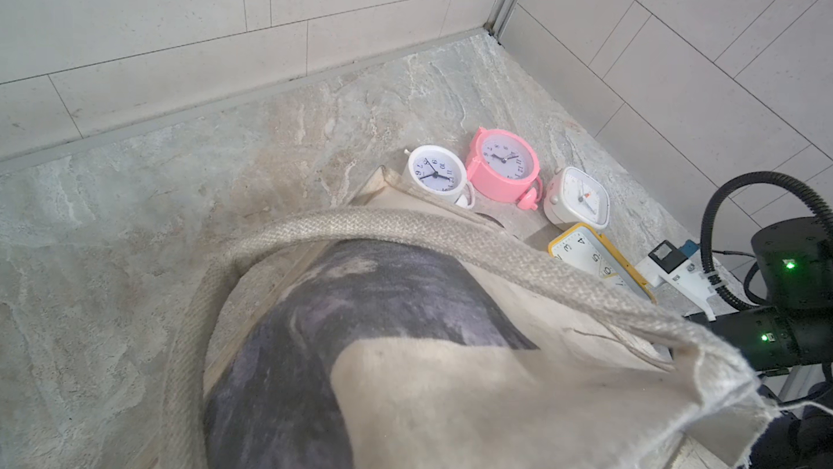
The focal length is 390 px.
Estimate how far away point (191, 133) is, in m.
0.510
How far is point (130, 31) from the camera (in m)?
0.440
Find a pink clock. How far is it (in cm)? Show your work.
Position in the image: (502, 163)
Edges: (468, 155), (539, 177)
Size in the image = sqrt((539 - 468)**2 + (177 - 155)**2) = 74 px
Real size ~ 11.0 cm
Depth = focal length * real size / size in the image = 390 * 11.0 / 74 = 58.0 cm
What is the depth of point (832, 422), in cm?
38.9
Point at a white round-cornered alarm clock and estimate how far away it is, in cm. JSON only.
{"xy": [576, 202], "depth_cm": 57.7}
